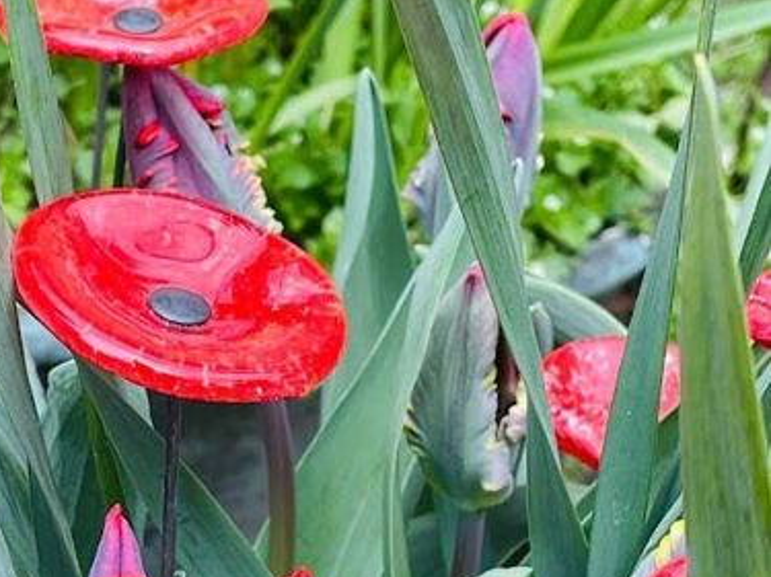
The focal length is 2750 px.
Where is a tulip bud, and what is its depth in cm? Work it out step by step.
Position in the image: (467, 401)
Edge pixels: (467, 272), (469, 510)
Span in pixels = sqrt((469 - 467)**2 + (510 - 272)**2) = 238 px
Physical span ~ 8.1 cm
Depth = focal length * physical span / span in pixels = 2750 * 8.1 / 238 = 93.6 cm
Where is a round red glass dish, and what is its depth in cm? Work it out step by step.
Position in the image: (179, 296)
Edge pixels: (15, 239), (340, 350)
Span in pixels = sqrt((340 - 15)**2 + (350 - 239)**2) = 343 px
Physical span ~ 9.6 cm
Depth = focal length * physical span / span in pixels = 2750 * 9.6 / 343 = 77.0 cm
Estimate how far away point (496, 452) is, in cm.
93.7
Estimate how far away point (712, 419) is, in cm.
62.3
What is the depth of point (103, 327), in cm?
73.9
